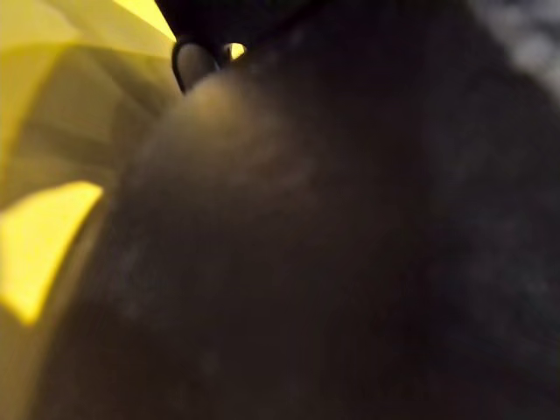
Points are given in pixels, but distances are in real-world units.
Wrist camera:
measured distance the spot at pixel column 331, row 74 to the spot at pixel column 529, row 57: 0.049 meters
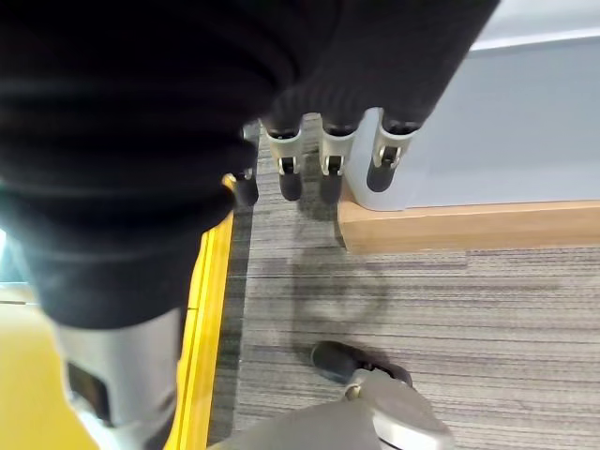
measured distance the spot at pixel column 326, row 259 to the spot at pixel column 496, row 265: 0.331 meters
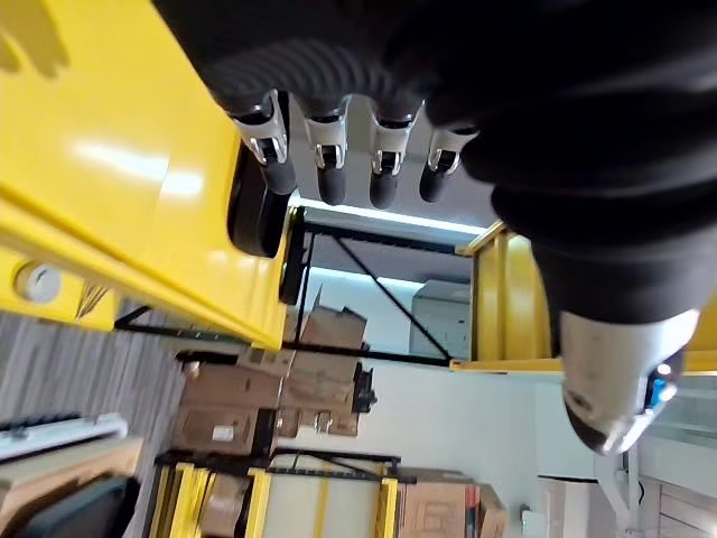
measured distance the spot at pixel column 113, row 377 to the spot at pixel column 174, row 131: 1.378 meters
